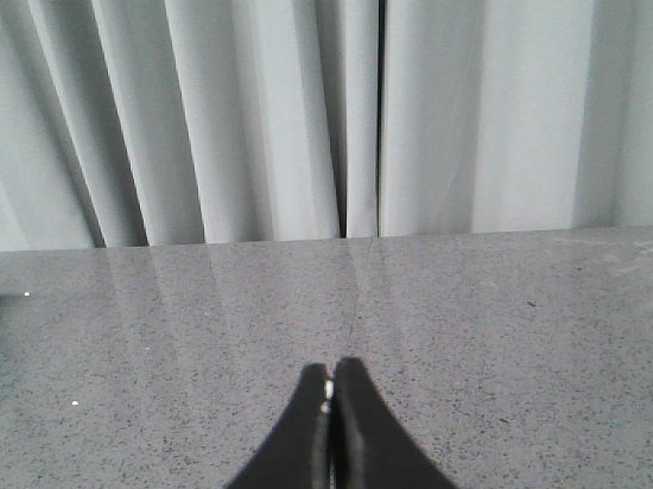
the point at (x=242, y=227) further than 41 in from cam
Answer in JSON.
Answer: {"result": false}
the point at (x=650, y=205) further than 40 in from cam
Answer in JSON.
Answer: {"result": false}
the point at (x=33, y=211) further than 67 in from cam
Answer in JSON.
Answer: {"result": false}
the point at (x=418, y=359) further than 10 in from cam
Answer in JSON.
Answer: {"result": true}
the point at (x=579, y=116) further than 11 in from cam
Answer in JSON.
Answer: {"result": true}
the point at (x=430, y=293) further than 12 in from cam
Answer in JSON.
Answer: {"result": true}
